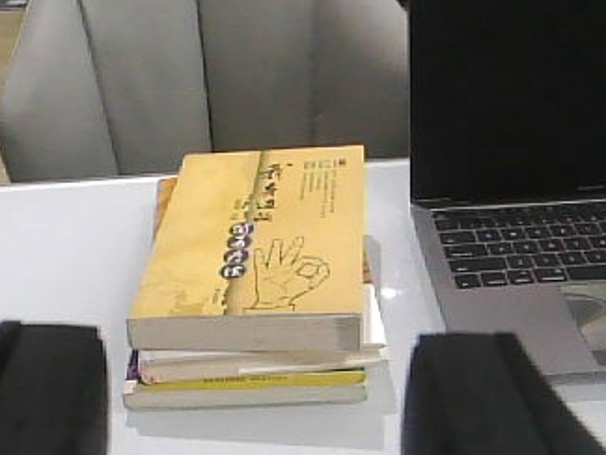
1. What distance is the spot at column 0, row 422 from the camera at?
94 millimeters
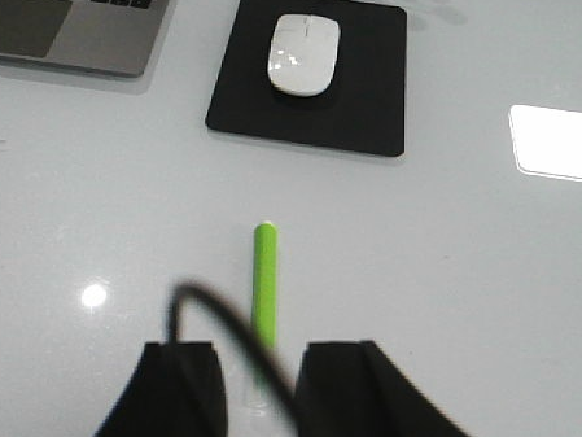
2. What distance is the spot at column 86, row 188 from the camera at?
467 millimeters
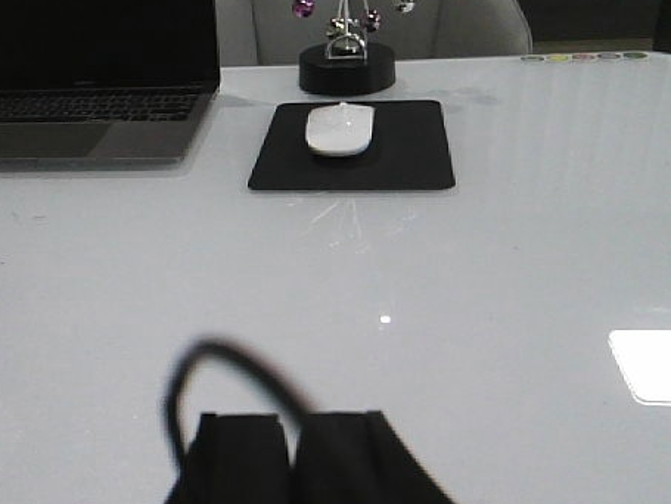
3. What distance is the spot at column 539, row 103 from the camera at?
733 millimeters
